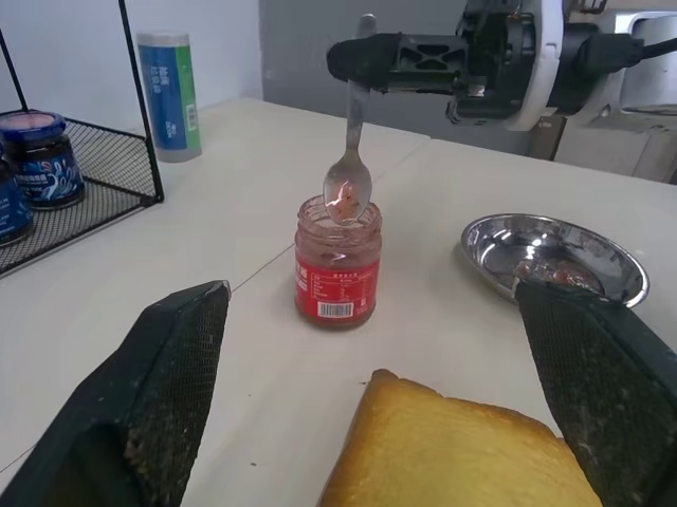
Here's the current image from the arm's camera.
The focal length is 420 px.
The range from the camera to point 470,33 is 207 mm.
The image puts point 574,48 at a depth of 195 mm.
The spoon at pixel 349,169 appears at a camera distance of 237 mm.
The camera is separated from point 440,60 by 210 mm.
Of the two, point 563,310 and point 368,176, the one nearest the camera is point 563,310.
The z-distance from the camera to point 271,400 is 234 mm.
